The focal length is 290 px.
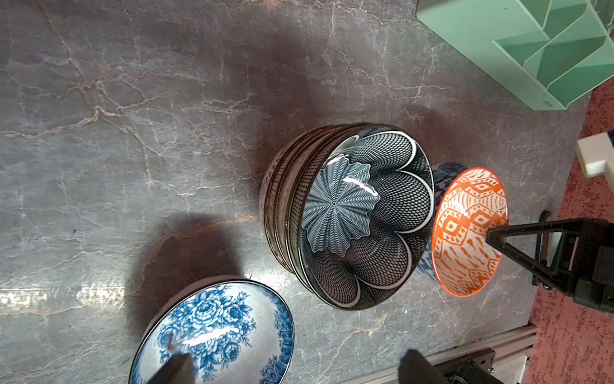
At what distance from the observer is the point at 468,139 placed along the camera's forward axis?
422mm

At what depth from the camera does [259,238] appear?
0.266 metres

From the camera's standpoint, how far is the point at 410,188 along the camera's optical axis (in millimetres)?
222

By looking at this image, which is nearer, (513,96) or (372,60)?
(372,60)

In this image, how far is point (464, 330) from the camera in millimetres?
517

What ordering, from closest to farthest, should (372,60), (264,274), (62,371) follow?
(62,371)
(264,274)
(372,60)

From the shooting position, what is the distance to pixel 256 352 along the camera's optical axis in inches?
9.89

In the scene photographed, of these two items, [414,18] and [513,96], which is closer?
[414,18]

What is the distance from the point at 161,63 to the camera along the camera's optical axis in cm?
20.1

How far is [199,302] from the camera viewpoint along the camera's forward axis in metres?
0.232

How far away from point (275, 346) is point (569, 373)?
759 millimetres

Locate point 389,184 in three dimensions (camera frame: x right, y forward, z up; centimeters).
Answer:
(6.3, 23.0, 0.5)

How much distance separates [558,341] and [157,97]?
89.2 cm

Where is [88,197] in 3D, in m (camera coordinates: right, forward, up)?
(-0.147, 0.191, -0.004)

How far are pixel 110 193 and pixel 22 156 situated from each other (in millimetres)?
50

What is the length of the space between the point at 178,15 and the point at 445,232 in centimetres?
31.5

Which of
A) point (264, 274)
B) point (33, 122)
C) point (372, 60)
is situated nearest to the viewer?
point (33, 122)

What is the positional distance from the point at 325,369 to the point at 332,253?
19.4 cm

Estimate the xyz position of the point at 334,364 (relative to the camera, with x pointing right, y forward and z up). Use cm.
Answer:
(3.3, 35.2, -19.5)

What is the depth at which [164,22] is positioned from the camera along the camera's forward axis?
19.8 cm

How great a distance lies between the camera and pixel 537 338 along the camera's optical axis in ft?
2.293

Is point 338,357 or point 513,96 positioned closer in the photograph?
point 338,357

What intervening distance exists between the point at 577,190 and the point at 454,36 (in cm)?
56.3
